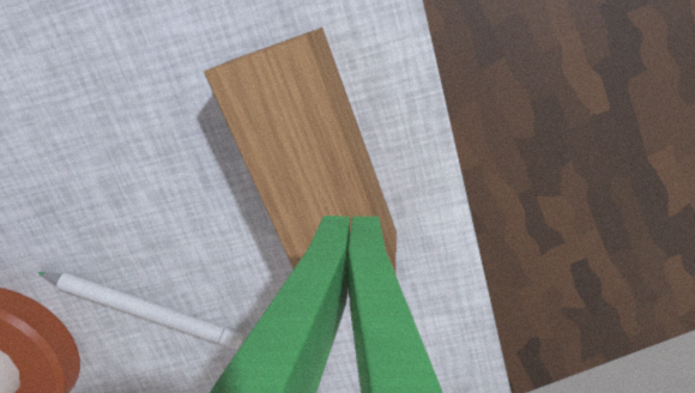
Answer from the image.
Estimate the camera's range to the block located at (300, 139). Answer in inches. 8.8in
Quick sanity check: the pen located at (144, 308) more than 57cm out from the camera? nope
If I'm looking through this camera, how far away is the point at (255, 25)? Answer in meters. 0.256m
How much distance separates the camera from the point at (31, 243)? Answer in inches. 12.2in
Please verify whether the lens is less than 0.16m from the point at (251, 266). nope
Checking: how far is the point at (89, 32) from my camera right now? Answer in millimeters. 265mm
